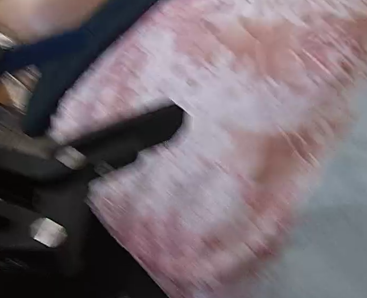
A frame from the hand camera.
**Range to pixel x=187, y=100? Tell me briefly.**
Around 9.3 inches.

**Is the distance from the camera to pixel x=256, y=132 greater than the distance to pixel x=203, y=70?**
no

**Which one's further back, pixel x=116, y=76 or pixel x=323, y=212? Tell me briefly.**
The farther one is pixel x=116, y=76.

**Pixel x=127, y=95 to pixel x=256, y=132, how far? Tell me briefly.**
Estimated: 5.5 inches.

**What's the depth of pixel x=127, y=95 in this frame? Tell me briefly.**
Depth: 11.3 inches.

